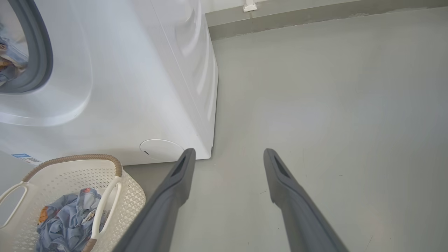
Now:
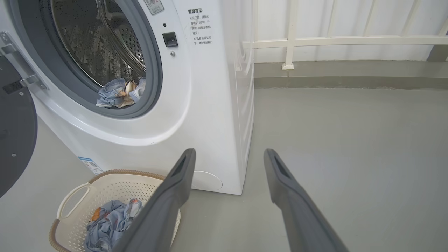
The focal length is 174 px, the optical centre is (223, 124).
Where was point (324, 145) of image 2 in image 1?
[297, 86]
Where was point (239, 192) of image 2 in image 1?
[207, 155]
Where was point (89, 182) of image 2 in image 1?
[24, 180]
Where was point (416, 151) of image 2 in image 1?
[395, 75]
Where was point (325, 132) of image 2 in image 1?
[297, 72]
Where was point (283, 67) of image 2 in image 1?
[245, 8]
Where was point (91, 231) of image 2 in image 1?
[42, 235]
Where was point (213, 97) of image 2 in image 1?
[112, 22]
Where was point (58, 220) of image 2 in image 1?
out of view
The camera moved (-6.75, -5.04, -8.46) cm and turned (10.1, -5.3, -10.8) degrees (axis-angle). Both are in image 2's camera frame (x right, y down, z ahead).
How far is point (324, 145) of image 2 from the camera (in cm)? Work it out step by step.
In image 1: (297, 86)
Lens distortion: small
With the camera's turn undone = (297, 86) rotated by (-10.1, 5.3, 10.8) degrees = (319, 132)
Parallax in y = 132 − 145 = -13 px
Pixels from centre = 132 − 124 = 8 px
Depth = (focal length × move down − pixels from centre × move ahead) ÷ parallax = (174 × (-5.04) − 8 × (-8.46)) ÷ (-13) = (-876.96 − (-67.68)) ÷ (-13) = -809.28 ÷ (-13) = 62.3 cm
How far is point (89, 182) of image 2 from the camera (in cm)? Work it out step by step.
In image 1: (24, 180)
Lens distortion: too large to triangulate
Estimated depth ≈ 47.0 cm
